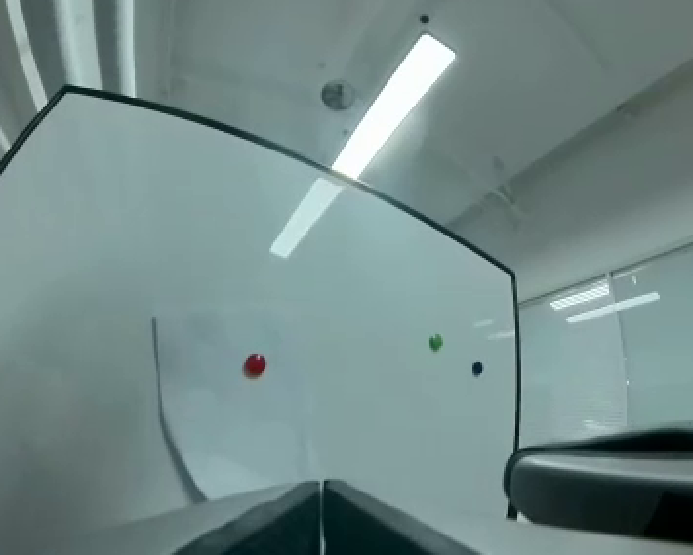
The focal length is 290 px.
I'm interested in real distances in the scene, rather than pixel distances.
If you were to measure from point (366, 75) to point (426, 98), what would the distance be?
474 millimetres

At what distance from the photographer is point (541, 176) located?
2384mm

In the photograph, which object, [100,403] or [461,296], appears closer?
[100,403]

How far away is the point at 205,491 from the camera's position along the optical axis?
28.1 cm

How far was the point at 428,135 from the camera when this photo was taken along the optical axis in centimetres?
226.2

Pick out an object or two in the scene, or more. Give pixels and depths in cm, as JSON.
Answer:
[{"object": "paper", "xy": [241, 421], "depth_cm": 34.3}]

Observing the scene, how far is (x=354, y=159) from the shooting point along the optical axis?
1.971 m

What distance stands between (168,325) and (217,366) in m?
0.087

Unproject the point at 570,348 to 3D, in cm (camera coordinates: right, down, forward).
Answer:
(175.6, 47.5, 197.3)

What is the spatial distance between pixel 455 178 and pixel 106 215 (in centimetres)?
269.8

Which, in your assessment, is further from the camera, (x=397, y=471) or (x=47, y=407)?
(x=397, y=471)

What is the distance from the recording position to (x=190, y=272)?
0.394 meters

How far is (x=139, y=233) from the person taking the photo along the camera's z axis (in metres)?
0.378

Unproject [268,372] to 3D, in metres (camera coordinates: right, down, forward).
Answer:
(-0.110, 0.132, 0.389)

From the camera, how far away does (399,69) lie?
1422mm

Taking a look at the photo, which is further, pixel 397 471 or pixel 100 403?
pixel 397 471

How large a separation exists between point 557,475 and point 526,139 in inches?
106.63

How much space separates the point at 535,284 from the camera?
242.0 cm
